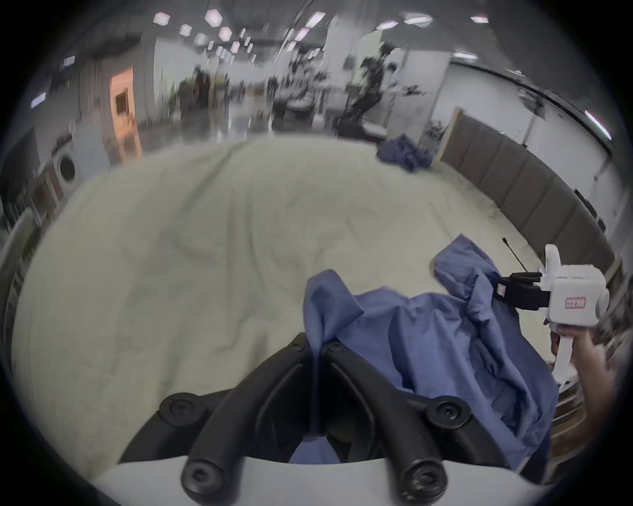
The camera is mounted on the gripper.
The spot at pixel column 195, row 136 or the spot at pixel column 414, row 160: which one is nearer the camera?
the spot at pixel column 414, row 160

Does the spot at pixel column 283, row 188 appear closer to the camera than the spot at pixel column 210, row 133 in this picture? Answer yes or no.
yes

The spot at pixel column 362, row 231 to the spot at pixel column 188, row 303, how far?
about 10.7 in

